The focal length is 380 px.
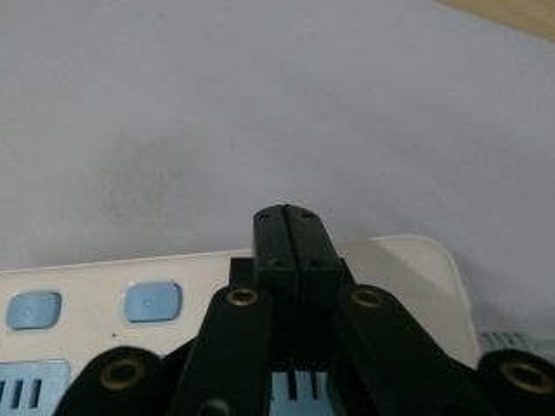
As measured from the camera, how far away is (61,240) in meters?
0.160

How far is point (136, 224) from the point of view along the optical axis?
159mm

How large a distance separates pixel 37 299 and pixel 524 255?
0.167m

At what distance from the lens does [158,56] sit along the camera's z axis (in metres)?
0.200

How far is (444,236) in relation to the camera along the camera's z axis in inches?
5.65

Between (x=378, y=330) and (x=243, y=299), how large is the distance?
25 millimetres

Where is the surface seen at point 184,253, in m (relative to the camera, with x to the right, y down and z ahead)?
(-0.038, 0.019, 0.151)

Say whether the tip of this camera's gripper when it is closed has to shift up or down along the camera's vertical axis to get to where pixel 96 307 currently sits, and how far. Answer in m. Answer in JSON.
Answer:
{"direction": "down", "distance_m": 0.024}

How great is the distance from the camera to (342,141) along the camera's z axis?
165 mm

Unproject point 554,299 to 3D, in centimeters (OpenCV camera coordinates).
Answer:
(9.0, 3.0, 13.2)

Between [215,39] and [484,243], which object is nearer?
[484,243]

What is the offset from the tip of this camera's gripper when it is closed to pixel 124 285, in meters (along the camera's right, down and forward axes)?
(-0.049, 0.017, 0.006)

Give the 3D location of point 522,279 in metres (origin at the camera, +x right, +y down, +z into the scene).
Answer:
(0.083, 0.024, 0.135)

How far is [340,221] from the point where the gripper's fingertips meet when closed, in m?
0.046

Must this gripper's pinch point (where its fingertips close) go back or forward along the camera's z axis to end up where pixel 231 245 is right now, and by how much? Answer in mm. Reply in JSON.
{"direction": "forward", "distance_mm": 38}

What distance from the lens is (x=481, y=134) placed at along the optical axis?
159 millimetres

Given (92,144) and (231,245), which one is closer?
(231,245)

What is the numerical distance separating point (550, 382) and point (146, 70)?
203mm

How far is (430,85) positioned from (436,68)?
10 millimetres

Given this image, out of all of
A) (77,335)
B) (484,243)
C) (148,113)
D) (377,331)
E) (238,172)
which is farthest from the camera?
(148,113)

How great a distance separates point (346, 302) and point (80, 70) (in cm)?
20.5

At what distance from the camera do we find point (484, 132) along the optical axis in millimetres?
159

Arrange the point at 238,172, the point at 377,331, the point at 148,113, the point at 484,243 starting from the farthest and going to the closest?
the point at 148,113 → the point at 238,172 → the point at 484,243 → the point at 377,331

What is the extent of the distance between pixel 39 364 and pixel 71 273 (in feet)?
0.097

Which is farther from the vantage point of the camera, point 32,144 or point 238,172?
point 32,144

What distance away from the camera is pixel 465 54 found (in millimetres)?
176

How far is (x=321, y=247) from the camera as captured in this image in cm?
8.5
